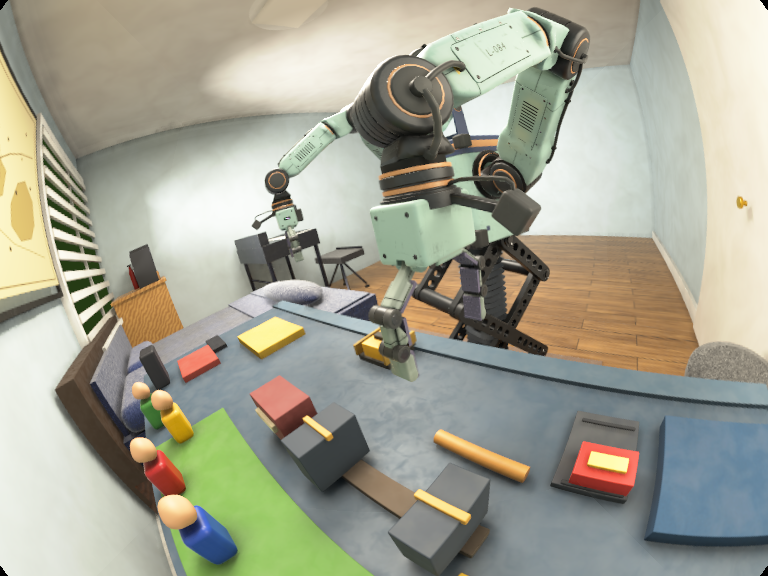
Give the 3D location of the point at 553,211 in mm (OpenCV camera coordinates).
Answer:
(2798, -1263, 4028)

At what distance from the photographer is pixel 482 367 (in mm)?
539

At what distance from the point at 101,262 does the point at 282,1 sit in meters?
2.994

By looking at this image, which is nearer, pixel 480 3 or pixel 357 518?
pixel 357 518

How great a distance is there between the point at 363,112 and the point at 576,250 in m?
4.048

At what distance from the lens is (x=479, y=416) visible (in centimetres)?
42.0

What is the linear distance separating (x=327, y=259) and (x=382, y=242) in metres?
3.398

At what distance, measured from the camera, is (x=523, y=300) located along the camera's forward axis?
0.860m

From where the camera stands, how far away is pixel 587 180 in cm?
342.3

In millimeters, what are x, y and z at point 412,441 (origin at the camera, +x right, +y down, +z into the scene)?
(45, 243, 407)

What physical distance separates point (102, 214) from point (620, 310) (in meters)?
5.041

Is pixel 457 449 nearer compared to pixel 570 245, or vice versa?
pixel 457 449

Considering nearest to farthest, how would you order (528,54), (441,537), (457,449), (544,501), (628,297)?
(441,537), (528,54), (544,501), (457,449), (628,297)

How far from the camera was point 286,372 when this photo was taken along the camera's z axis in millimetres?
684

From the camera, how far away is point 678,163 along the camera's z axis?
1.433 meters

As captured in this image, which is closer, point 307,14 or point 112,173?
point 307,14

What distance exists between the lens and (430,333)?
7.358 ft

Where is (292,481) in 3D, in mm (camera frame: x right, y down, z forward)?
(-144, 304, 361)

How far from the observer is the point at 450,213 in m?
0.220

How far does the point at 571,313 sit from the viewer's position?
6.400ft

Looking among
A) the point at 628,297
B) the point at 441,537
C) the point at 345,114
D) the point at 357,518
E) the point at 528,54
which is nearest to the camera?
the point at 441,537

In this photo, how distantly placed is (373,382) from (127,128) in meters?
3.416

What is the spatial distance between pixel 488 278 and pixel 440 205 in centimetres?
65.2
